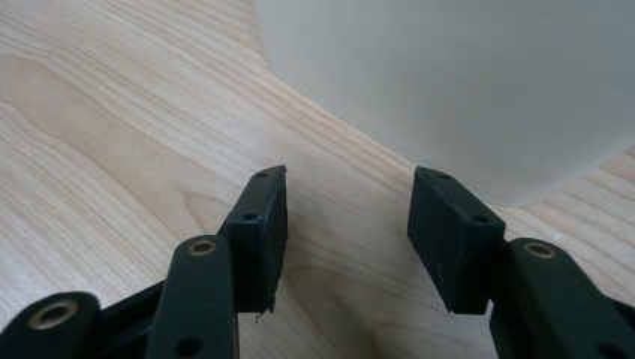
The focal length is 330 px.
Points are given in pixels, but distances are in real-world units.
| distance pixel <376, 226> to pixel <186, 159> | 7.5 centimeters |
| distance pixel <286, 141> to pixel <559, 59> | 8.8 centimeters |
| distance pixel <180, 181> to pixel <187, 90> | 4.7 centimeters |
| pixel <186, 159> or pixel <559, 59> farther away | pixel <186, 159> |
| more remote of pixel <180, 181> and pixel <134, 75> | pixel <134, 75> |
